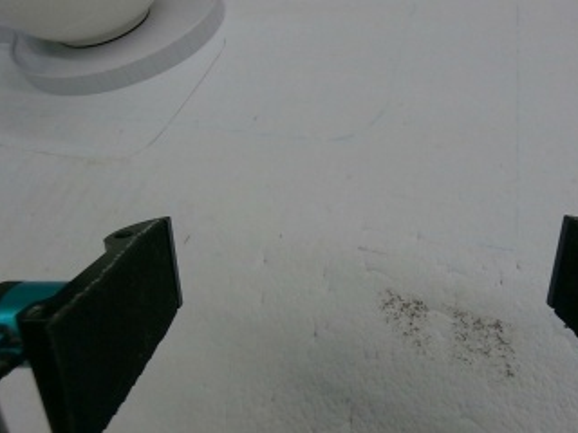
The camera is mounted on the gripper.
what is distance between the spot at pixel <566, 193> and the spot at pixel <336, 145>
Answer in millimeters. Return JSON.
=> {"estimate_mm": 114}
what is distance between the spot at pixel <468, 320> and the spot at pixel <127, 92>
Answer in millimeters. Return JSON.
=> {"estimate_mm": 258}
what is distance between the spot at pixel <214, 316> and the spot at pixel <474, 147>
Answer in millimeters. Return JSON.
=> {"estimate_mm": 151}
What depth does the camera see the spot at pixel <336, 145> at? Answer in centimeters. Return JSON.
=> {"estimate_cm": 21}
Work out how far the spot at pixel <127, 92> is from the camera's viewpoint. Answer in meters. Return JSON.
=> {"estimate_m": 0.28}
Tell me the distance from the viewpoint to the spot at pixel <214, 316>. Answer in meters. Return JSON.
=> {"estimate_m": 0.17}
